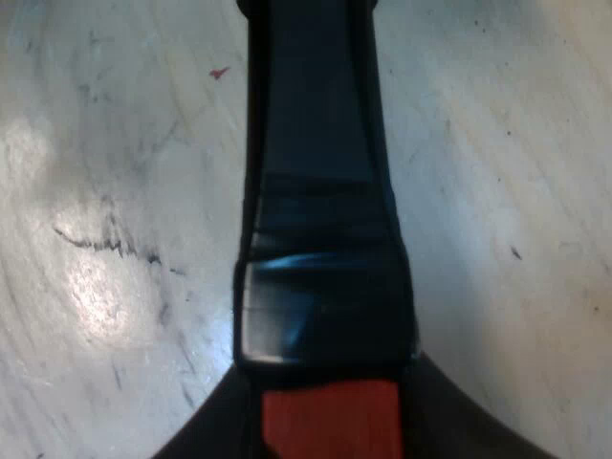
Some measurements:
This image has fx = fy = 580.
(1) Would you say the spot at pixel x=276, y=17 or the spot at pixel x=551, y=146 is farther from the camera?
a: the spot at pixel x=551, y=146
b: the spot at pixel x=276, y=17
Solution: a
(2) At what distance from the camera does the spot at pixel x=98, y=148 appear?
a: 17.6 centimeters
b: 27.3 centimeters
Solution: a
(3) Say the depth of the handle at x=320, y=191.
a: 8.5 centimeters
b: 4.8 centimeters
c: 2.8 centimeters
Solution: a
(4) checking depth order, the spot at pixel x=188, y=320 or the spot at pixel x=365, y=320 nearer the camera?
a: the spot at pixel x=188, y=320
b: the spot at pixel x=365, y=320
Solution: b
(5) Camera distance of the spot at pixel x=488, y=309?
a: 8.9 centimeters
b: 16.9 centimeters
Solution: b
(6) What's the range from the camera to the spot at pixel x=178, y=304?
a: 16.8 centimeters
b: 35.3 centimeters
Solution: a
